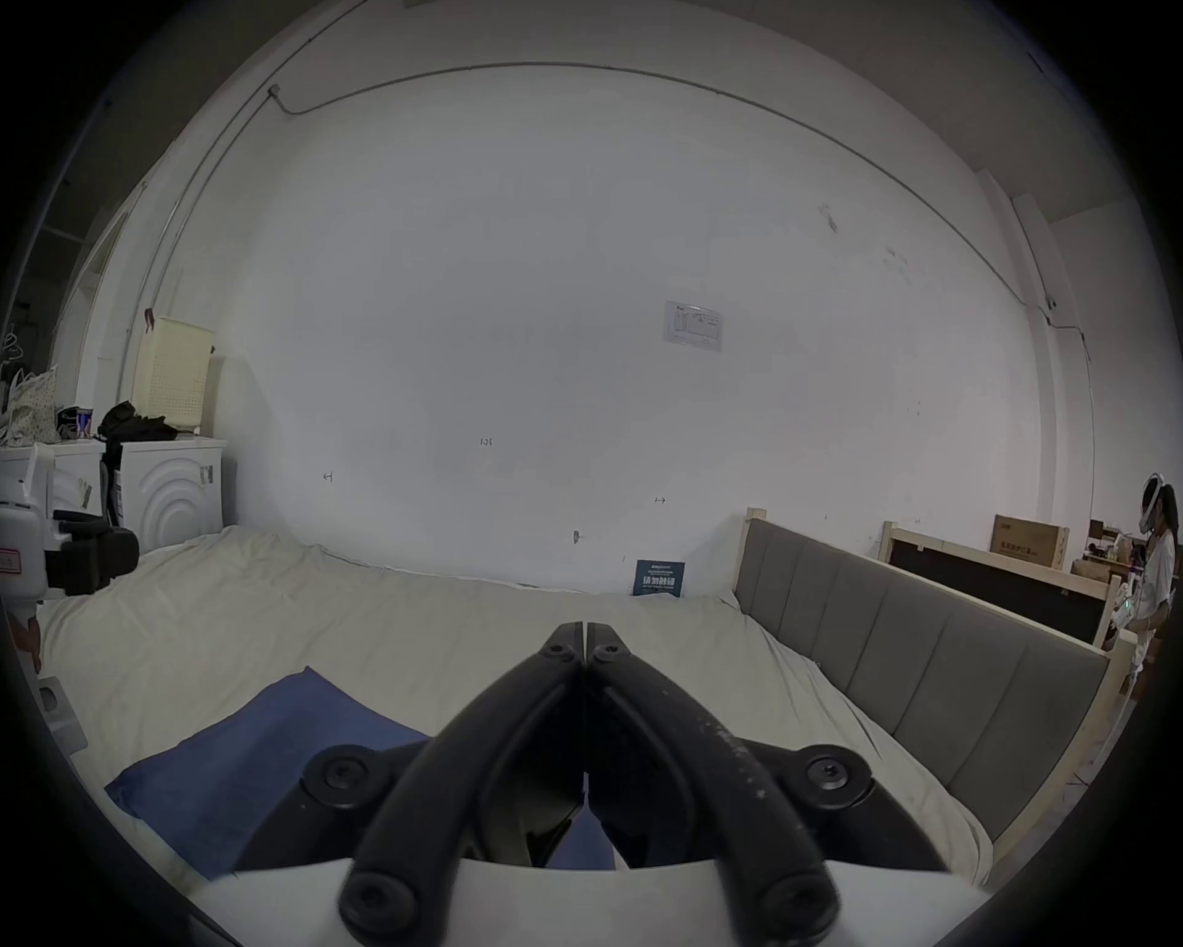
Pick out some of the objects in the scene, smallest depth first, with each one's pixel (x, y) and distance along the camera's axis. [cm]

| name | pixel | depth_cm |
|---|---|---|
| white paper sign | [684, 323] | 116.8 |
| dark blue book | [651, 577] | 120.6 |

